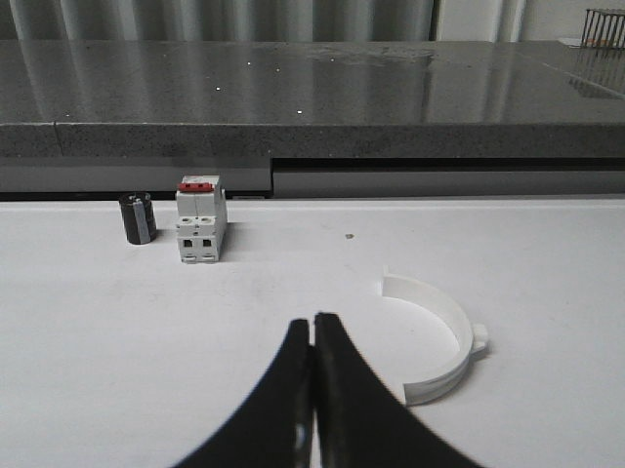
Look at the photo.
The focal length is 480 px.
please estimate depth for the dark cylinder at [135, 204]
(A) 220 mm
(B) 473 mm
B

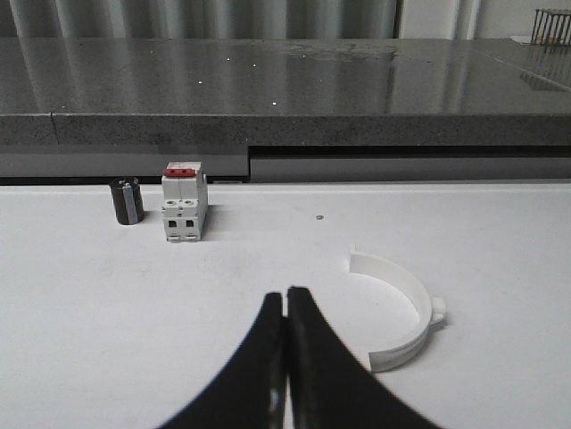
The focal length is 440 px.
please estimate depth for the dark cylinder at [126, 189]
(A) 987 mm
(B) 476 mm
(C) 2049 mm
B

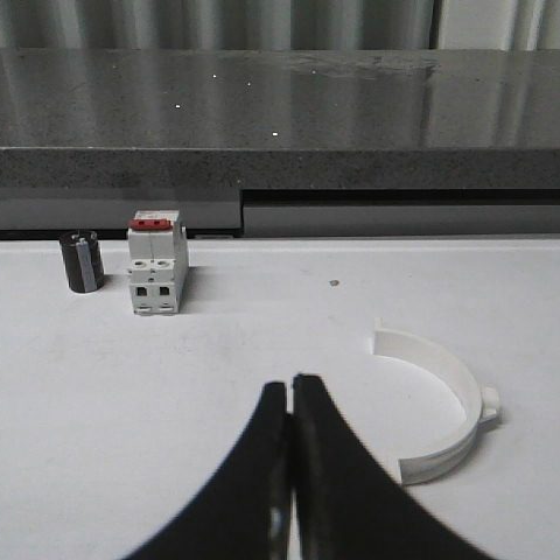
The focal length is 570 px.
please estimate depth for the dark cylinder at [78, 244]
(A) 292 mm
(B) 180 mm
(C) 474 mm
C

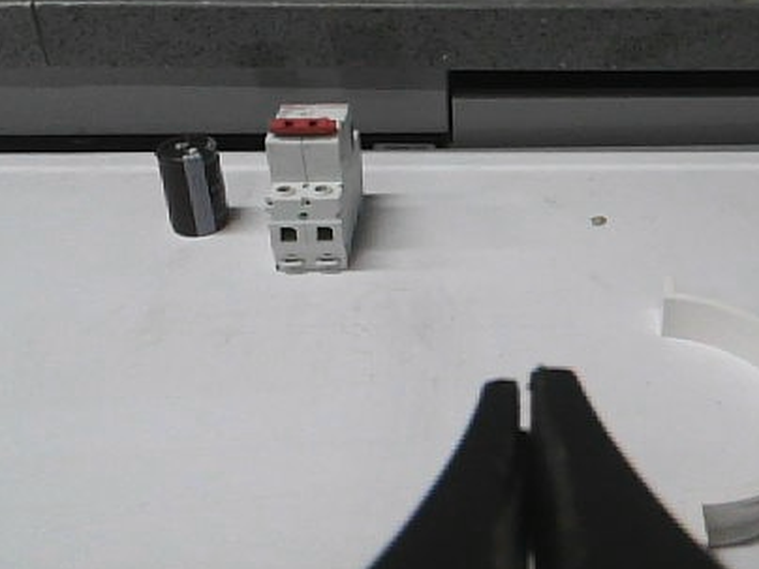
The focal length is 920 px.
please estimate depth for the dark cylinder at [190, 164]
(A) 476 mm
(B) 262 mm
A

